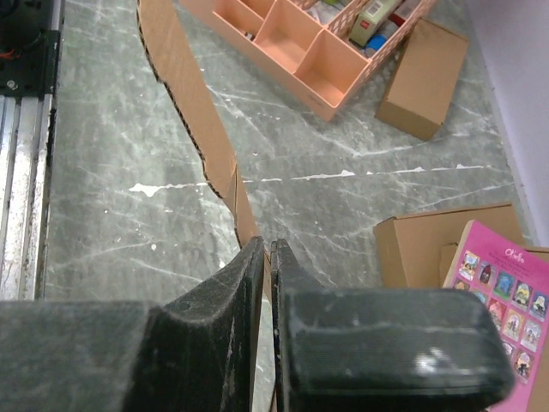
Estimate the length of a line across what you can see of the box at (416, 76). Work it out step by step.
Real span ≈ 9.6 cm
Edge pixels: (396, 67), (453, 92)
Apparent span = √((453 - 396)² + (92 - 67)²) = 62 px
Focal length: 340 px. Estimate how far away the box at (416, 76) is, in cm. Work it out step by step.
Distance from the camera = focal length × real span / apparent span = 340 × 9.6 / 62 = 52.6 cm
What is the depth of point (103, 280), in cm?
43.2
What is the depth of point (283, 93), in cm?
54.0
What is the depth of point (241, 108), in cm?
52.4
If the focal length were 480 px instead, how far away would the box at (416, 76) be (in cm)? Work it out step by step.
Distance from the camera = focal length × real span / apparent span = 480 × 9.6 / 62 = 74.3 cm
